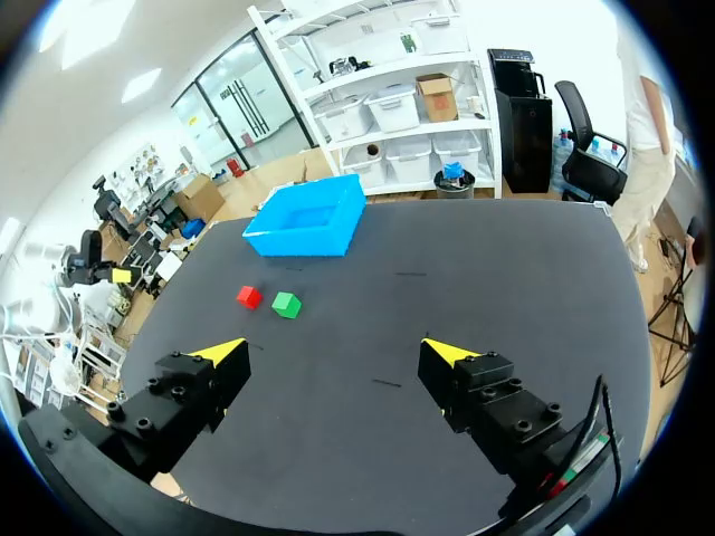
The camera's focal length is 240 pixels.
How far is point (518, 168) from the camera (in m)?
1.169
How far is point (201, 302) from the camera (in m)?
0.492
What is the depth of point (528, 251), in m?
0.271
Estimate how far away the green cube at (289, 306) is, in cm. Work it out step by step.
Physical span ≈ 4.2 cm
Endpoints: (275, 299), (299, 311)
Span in pixels = √((299 - 275)² + (311 - 299)²) = 27 px
Distance = focal length · physical span / span in pixels = 240 · 4.2 / 27 = 37.3 cm
